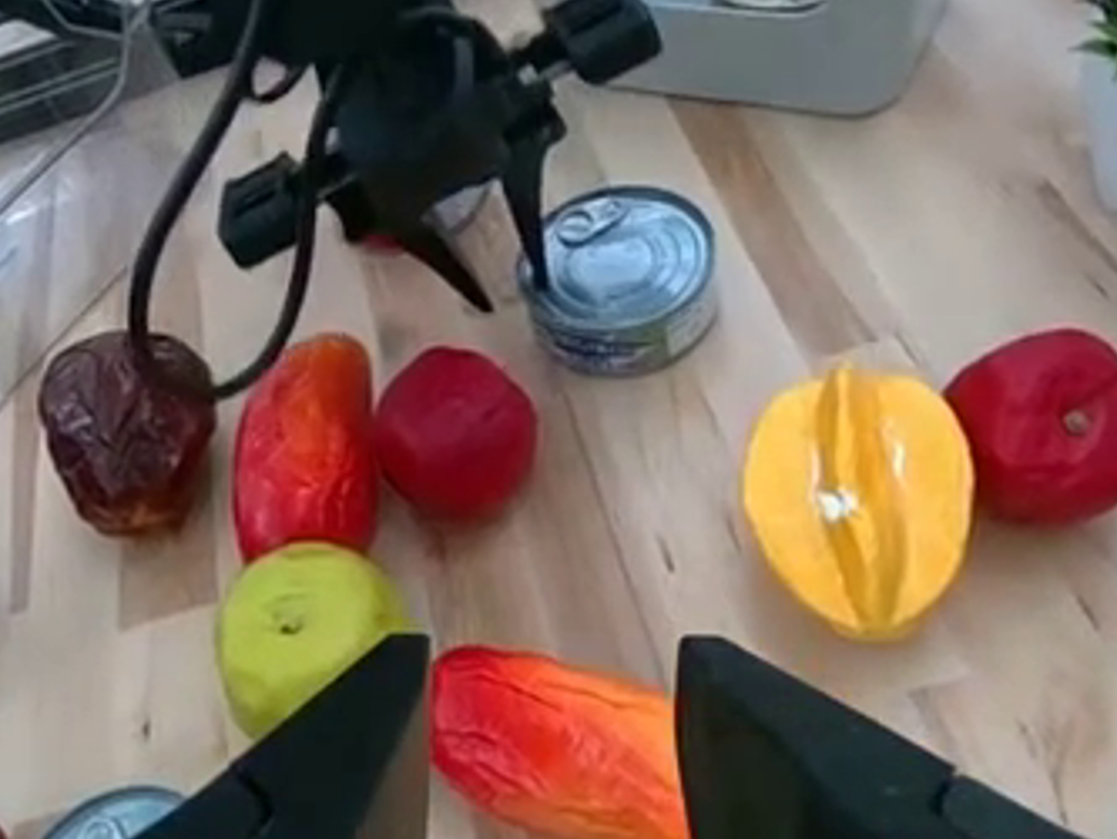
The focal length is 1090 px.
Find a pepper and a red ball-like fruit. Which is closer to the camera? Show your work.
Pepper: pixel (1048, 401), depth ≈ 35.3 cm
Red ball-like fruit: pixel (454, 411), depth ≈ 41.3 cm
Depths: 35.3 < 41.3
Answer: pepper
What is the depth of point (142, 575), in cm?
47.5
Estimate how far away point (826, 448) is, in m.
0.362
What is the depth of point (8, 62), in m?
0.685
